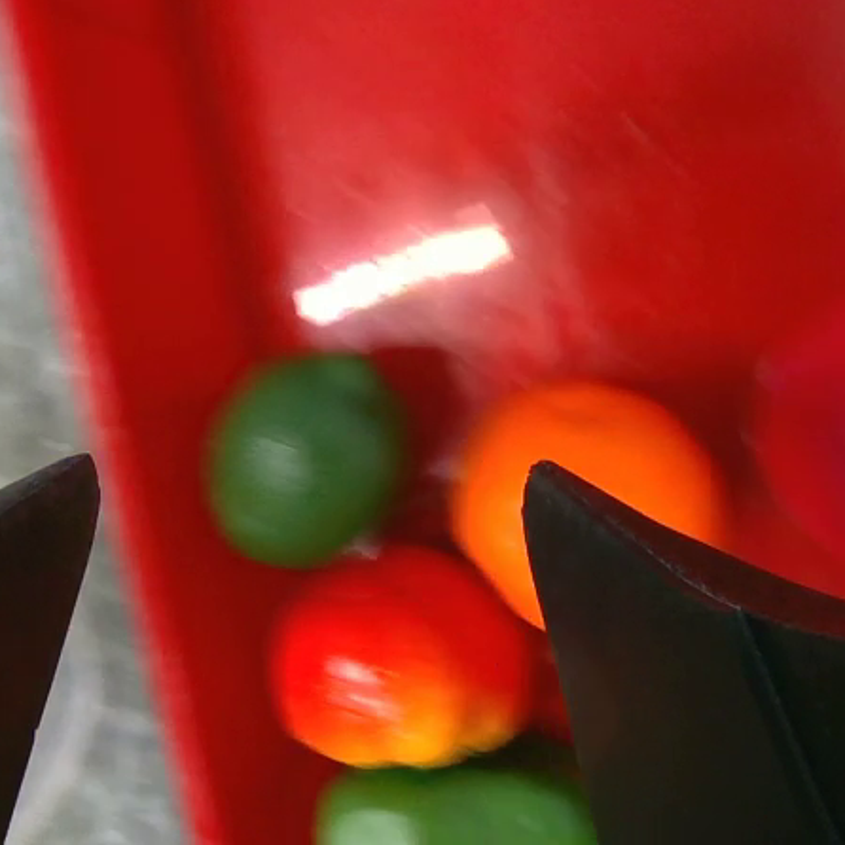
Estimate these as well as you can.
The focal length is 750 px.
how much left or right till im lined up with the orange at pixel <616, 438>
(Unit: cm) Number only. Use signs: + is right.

8

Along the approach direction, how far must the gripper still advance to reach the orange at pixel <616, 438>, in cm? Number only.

4

